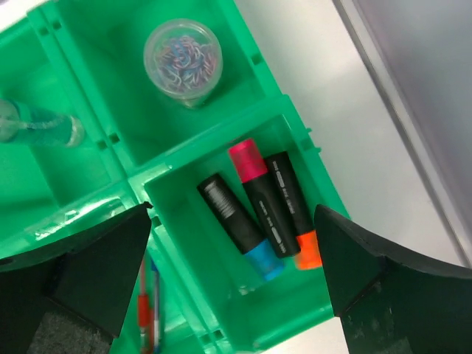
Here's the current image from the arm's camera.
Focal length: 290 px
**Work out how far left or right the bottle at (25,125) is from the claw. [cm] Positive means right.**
-15.3

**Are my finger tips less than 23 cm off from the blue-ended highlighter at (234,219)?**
yes

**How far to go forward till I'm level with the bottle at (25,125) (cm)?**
8.0

